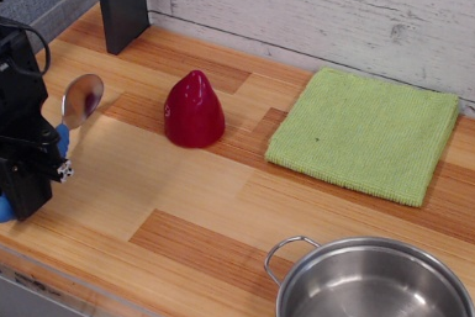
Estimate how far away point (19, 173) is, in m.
0.429
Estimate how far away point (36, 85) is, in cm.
43.7
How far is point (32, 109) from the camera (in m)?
0.433
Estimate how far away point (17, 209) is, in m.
0.447
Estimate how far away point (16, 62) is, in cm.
42.0
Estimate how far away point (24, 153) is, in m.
0.428
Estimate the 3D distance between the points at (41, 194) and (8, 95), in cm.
6.9
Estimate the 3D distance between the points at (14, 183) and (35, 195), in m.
0.029
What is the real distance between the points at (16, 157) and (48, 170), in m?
0.022
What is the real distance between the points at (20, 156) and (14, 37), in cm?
6.6
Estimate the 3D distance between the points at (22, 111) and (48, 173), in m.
0.041
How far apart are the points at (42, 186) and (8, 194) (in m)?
0.025
